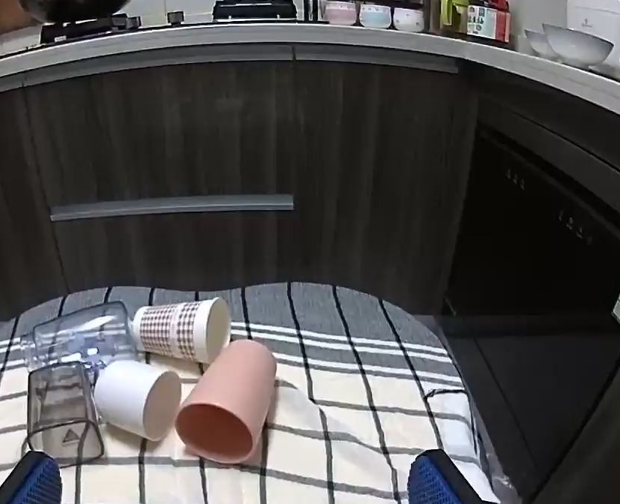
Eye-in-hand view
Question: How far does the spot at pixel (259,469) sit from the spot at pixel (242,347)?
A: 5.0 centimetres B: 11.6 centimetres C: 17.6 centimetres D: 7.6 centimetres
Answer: B

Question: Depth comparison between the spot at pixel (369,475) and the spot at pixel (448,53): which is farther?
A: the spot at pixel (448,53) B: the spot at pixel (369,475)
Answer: A

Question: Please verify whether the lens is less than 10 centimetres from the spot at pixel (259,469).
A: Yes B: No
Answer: B

